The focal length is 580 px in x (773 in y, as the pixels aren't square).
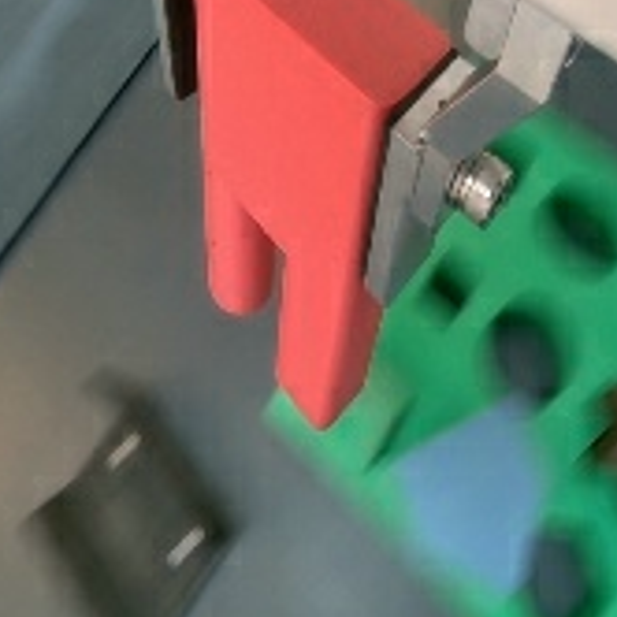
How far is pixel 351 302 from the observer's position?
5.44 inches

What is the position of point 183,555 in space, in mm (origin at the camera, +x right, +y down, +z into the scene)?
(-93, 138, 432)

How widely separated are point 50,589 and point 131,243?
0.220m

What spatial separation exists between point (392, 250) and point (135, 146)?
17.17 inches

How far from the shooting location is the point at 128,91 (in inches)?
20.40

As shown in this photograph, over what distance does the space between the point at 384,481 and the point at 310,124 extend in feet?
0.944

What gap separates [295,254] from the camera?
0.144 m

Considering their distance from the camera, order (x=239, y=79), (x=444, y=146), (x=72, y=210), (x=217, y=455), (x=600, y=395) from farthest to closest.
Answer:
(x=72, y=210)
(x=217, y=455)
(x=600, y=395)
(x=239, y=79)
(x=444, y=146)

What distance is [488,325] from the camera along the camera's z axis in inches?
15.20

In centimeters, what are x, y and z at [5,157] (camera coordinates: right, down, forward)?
(-26.8, -10.0, 48.6)

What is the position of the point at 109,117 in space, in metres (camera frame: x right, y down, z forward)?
(-0.184, -0.133, 0.516)

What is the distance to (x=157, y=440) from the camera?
452 mm

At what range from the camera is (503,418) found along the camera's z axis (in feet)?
0.912

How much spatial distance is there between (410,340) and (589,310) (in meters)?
0.110

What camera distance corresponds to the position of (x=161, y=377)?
0.467 metres

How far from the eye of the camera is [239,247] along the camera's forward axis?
17.5cm

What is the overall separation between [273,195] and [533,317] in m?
0.311

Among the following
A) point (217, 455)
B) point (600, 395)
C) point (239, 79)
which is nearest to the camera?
point (239, 79)

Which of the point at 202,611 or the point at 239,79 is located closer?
the point at 239,79

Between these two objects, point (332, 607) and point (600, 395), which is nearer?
point (600, 395)

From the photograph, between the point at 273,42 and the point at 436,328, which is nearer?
the point at 273,42

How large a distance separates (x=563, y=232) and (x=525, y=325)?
6.0cm

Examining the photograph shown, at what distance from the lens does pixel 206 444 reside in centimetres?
45.2
